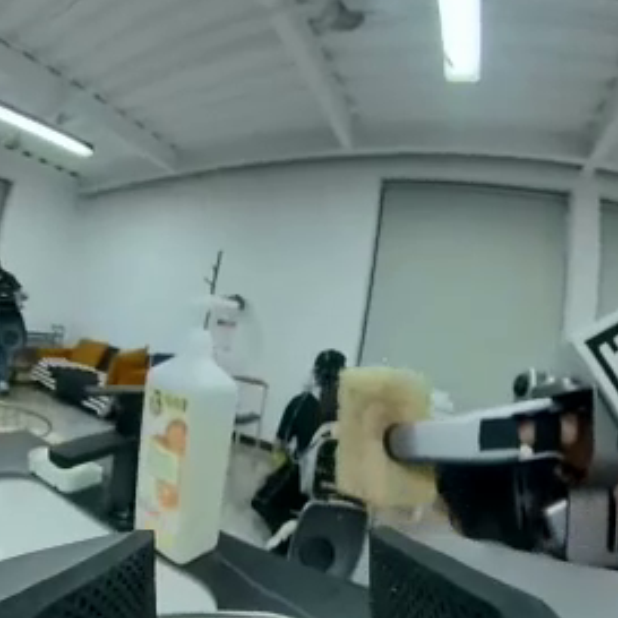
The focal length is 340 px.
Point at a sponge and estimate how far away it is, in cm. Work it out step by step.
Pixel: (376, 397)
Endpoints: (385, 367), (385, 510)
Apparent size = 510 - 367 = 143 px
Physical size ≈ 9.0 cm
Depth = focal length * physical size / apparent size = 340 * 9.0 / 143 = 21.4 cm
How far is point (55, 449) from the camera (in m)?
0.34
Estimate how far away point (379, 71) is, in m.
1.93
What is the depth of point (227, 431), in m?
0.39
